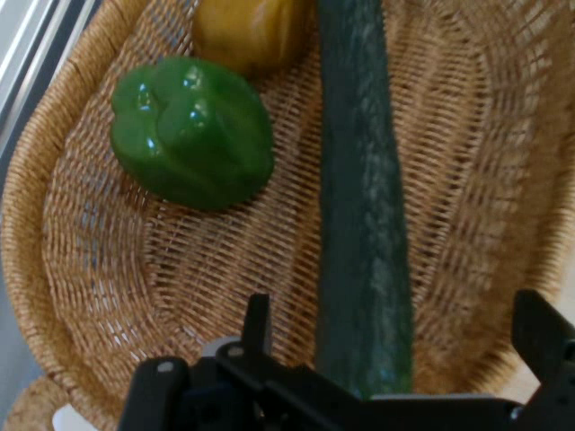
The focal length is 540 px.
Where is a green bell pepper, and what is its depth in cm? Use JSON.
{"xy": [193, 134], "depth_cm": 25.7}
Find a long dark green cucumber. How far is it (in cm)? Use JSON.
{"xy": [365, 224], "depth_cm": 23.0}
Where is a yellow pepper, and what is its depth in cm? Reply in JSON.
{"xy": [247, 31], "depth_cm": 31.0}
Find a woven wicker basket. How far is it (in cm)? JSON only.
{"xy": [118, 296], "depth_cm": 30.7}
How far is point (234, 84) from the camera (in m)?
0.286
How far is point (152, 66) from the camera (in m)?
0.276
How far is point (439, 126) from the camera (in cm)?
32.7
